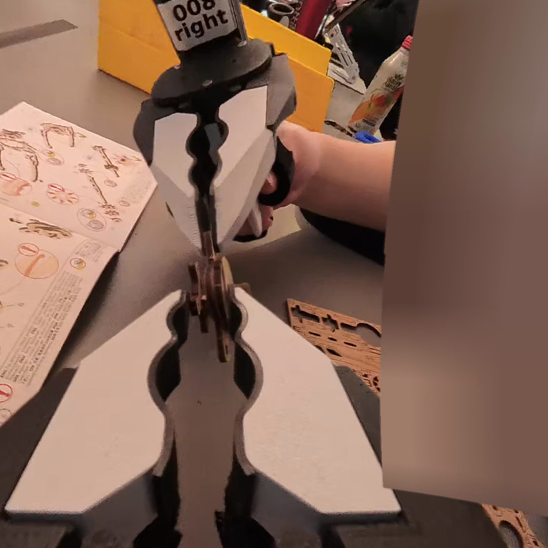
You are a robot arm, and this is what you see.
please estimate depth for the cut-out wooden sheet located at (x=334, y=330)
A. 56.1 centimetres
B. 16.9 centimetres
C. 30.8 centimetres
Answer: C
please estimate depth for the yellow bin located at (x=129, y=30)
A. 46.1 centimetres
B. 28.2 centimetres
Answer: A
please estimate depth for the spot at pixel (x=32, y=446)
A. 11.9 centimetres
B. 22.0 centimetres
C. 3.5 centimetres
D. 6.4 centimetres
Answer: D
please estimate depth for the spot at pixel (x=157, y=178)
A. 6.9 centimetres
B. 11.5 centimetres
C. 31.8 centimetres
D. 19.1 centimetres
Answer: D
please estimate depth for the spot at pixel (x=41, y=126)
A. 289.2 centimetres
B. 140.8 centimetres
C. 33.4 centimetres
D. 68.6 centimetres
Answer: C
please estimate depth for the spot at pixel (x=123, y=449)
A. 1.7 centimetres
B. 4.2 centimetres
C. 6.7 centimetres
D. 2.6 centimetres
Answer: C
